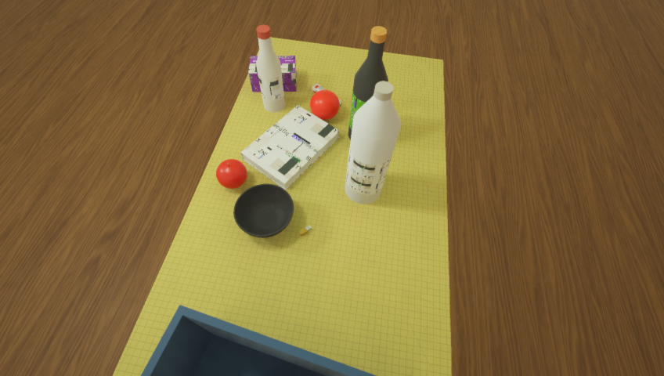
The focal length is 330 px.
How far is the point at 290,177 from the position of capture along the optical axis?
787 mm

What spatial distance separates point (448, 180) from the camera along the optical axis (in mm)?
1962

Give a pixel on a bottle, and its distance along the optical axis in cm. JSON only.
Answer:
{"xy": [372, 145], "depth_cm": 60.6}

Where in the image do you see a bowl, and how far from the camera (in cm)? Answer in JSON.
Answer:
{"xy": [263, 210], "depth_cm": 76.5}

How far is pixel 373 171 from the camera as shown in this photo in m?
0.676

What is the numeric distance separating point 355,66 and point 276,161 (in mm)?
454

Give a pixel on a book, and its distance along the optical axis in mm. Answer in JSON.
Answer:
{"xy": [290, 146], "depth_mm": 836}

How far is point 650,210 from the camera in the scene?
190.0 centimetres

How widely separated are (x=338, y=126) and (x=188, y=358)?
2.073ft

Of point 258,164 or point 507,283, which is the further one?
point 507,283

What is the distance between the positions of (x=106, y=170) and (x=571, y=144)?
2.846 meters

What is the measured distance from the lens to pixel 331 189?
2.645 ft

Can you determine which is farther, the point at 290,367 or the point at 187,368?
the point at 290,367

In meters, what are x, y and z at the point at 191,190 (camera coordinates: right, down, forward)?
(-0.784, 0.015, 1.866)

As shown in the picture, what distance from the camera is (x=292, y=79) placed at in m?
0.943

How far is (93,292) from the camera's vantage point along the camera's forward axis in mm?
1556

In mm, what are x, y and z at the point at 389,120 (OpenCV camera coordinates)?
(99, -117, 577)

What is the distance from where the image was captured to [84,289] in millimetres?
1562

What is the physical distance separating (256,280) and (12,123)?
2381 millimetres

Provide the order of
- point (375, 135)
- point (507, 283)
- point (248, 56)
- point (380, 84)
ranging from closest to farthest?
point (380, 84)
point (375, 135)
point (507, 283)
point (248, 56)
